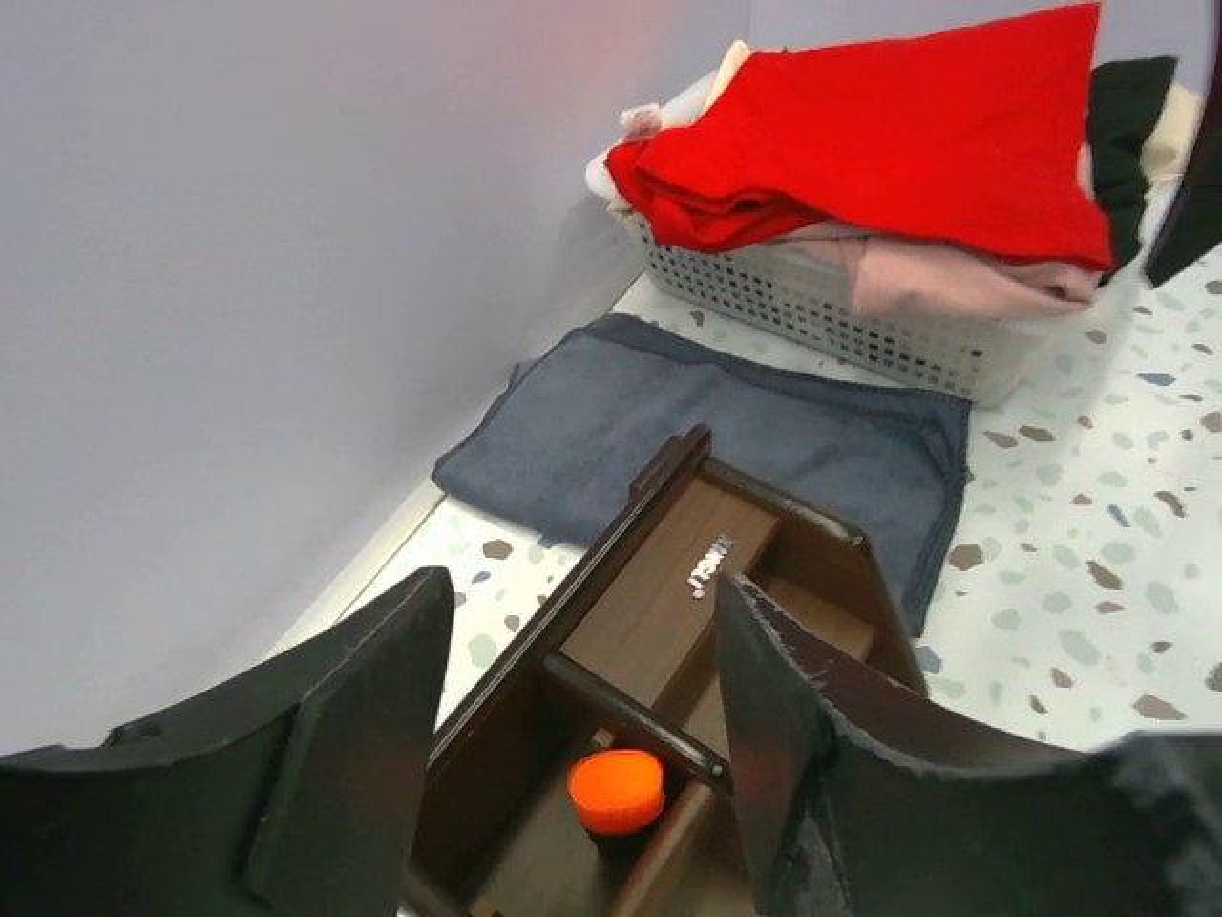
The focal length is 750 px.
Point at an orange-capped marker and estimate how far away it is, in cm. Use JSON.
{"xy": [617, 793], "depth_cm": 21.3}
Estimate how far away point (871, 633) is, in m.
0.303
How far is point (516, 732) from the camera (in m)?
0.252
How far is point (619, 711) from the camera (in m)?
0.237
